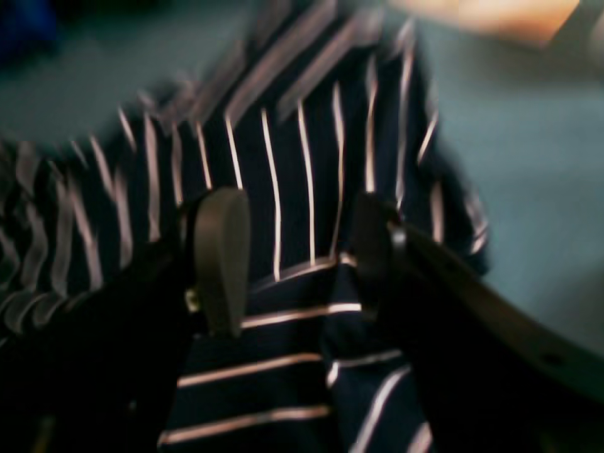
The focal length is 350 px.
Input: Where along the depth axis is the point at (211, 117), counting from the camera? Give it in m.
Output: 0.313
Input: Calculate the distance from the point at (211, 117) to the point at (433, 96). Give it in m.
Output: 0.190
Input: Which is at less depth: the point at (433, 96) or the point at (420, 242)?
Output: point at (420, 242)
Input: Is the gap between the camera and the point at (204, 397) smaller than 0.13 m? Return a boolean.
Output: False
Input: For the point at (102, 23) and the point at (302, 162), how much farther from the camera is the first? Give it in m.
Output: 0.140
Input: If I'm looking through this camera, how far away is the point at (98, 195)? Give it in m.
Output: 0.313
